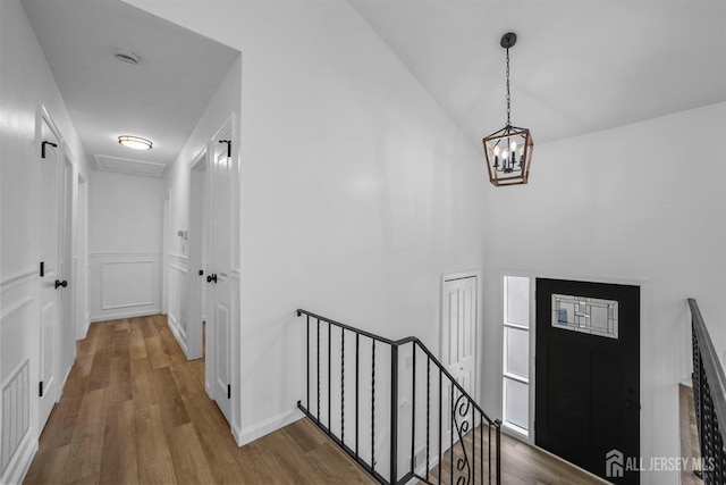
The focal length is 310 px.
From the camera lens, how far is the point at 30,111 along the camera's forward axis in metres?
1.81

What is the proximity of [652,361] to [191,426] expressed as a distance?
4.27 m

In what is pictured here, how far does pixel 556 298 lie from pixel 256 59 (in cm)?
406

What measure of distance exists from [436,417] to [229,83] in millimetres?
3872

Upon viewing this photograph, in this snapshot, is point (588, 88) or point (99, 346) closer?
point (588, 88)

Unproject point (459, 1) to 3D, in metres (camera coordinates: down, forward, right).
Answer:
(-1.94, 2.52, 0.78)

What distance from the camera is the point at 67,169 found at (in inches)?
121

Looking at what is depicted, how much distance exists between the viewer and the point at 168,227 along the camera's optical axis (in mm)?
4914

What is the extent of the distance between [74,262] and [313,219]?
9.14ft

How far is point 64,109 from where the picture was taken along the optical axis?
9.21 ft

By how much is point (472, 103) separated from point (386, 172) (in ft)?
4.85

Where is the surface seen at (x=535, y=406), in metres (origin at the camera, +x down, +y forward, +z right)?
(2.08, 3.97, 2.21)

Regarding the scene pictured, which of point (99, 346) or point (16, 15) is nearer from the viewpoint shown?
point (16, 15)

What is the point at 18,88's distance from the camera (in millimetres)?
1630

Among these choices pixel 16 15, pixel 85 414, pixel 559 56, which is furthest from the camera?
pixel 559 56

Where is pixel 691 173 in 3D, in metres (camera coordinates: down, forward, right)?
(-0.66, 2.96, 3.12)

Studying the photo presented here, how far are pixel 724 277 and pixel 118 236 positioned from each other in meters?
7.73

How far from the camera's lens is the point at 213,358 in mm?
2621

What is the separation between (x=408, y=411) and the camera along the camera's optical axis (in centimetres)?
326

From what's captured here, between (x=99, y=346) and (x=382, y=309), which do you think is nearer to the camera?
(x=382, y=309)

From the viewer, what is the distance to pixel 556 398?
3816 mm

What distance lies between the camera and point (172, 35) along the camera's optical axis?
191 centimetres

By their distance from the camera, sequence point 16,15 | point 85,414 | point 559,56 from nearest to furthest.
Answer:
1. point 16,15
2. point 85,414
3. point 559,56
